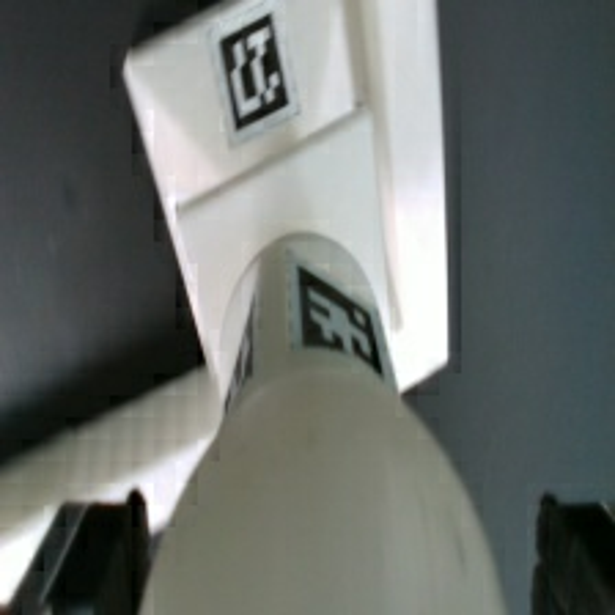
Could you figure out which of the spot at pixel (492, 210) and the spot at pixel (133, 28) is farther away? The spot at pixel (492, 210)
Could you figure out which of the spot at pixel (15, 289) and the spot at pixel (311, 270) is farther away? The spot at pixel (15, 289)
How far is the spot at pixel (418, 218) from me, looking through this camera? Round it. 0.17 m
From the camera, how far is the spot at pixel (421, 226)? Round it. 0.17 m
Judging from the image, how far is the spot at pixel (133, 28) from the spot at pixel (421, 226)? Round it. 0.12 m
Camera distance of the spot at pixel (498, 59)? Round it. 0.19 m
